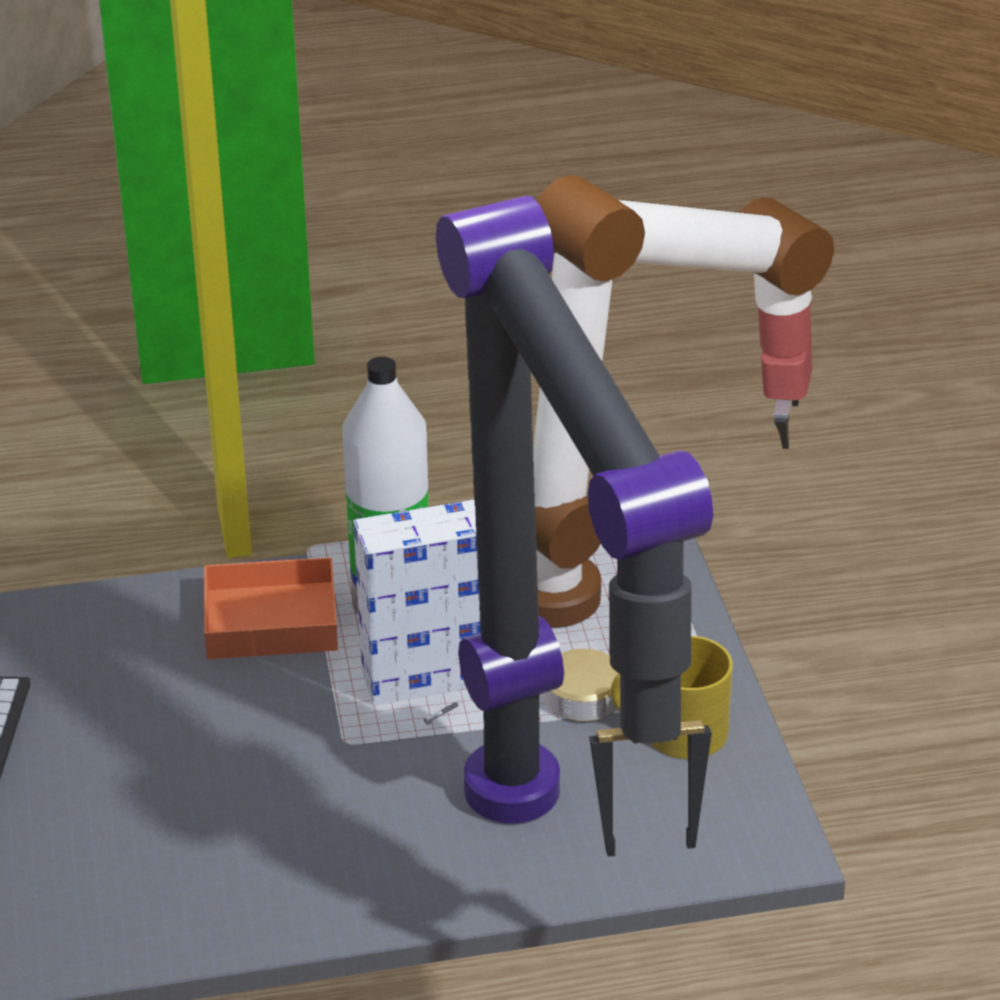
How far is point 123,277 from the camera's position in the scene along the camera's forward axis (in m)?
5.059

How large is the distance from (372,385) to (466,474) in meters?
1.899

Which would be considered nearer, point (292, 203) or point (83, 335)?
point (292, 203)

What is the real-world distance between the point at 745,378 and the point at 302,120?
1.385 meters

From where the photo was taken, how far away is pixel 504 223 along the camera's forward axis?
2.157m

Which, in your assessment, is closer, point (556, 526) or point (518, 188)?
point (556, 526)

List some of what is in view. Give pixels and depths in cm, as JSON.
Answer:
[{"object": "tray", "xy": [269, 608], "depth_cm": 277.1}]

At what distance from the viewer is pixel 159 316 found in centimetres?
466.0

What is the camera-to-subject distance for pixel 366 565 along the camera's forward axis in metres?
2.534

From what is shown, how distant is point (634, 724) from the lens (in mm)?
2142

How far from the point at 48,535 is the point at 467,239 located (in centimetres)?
236.3

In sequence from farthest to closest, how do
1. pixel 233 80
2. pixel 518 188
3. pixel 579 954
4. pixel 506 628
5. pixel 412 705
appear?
pixel 518 188
pixel 233 80
pixel 579 954
pixel 412 705
pixel 506 628

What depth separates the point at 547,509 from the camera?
2.673 meters

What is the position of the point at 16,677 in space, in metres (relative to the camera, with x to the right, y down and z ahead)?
(-0.511, 0.188, 2.665)

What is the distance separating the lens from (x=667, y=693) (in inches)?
83.88

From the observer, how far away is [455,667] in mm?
2641

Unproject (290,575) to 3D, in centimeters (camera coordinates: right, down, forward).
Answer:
(-23.2, 8.4, 279.7)

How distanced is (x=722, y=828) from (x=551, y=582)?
1.226 feet
